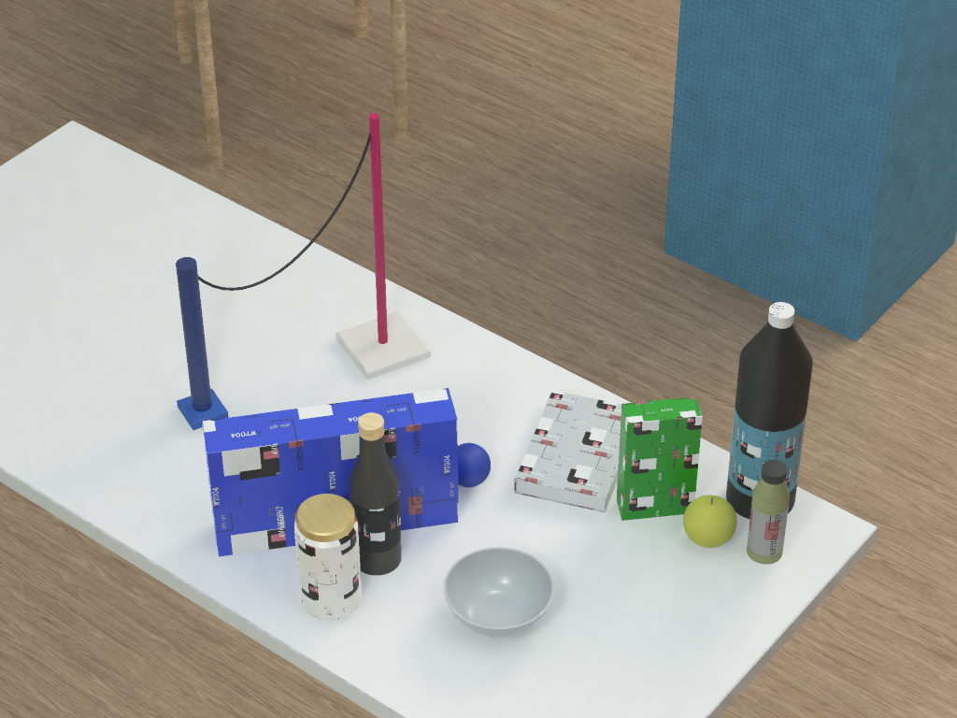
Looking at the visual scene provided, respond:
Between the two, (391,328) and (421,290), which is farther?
(421,290)

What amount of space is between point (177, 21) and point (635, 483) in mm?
2235

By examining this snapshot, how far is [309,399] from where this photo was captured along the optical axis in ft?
9.85

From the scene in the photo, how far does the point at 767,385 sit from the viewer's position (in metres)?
2.68

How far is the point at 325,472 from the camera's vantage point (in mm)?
2726

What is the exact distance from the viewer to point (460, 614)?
8.825 feet

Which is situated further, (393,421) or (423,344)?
(423,344)

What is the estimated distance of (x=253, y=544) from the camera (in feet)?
9.13

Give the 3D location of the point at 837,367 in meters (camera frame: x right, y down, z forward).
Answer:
(0.643, 0.016, 4.018)

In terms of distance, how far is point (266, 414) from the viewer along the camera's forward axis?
2718 millimetres

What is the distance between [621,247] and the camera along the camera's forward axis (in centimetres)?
427.8

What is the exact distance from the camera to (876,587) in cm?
361.8

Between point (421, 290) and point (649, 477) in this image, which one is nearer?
point (649, 477)

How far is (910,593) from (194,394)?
130.0cm

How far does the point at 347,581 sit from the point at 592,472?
0.38m

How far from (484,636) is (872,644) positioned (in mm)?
1046

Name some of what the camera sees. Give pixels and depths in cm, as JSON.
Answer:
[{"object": "book", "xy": [573, 452], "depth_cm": 288.7}, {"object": "box", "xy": [658, 457], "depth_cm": 276.5}]

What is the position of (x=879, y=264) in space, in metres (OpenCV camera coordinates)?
(0.714, -0.169, 3.995)
